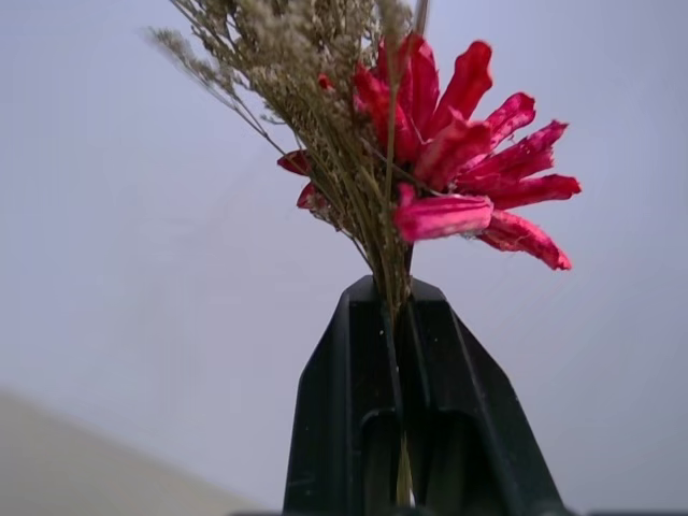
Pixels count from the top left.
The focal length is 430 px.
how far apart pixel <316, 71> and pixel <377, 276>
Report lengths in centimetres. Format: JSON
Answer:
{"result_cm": 4.2}
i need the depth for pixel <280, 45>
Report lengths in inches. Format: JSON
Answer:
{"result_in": 3.2}
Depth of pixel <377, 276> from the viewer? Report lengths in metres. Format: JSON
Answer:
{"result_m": 0.085}
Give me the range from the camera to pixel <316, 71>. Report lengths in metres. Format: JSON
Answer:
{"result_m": 0.082}
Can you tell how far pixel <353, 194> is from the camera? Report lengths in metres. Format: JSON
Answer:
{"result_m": 0.085}
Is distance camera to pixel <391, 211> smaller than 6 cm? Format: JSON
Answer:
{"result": false}
